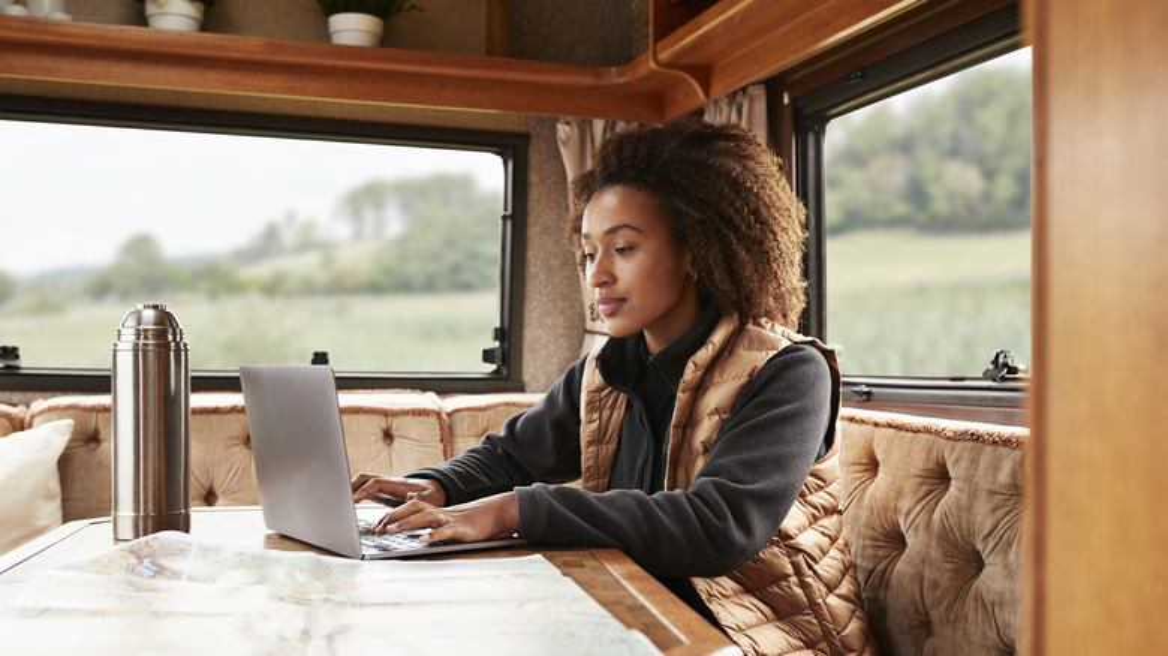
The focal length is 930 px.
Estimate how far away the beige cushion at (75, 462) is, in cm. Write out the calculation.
Edges: (67, 396), (67, 521)
True span across the view ≈ 30.1 cm
Apparent span = 521 - 396 = 125 px
Distance = focal length · true span / apparent span = 930 · 30.1 / 125 = 223.9 cm
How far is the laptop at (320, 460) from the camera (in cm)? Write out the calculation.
Edges: (243, 367), (446, 553)
True span across the view ≈ 32.3 cm
Apparent span = √((446 - 243)² + (553 - 367)²) = 275 px
Distance = focal length · true span / apparent span = 930 · 32.3 / 275 = 109.2 cm
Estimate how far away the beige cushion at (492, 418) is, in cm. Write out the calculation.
Edges: (442, 409), (542, 395)
True span across the view ≈ 27.4 cm
Apparent span = √((542 - 442)² + (409 - 395)²) = 101 px
Distance = focal length · true span / apparent span = 930 · 27.4 / 101 = 252.3 cm
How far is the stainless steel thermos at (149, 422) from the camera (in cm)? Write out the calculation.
Edges: (149, 303), (149, 534)
True span across the view ≈ 27.4 cm
Apparent span = 534 - 303 = 231 px
Distance = focal length · true span / apparent span = 930 · 27.4 / 231 = 110.3 cm
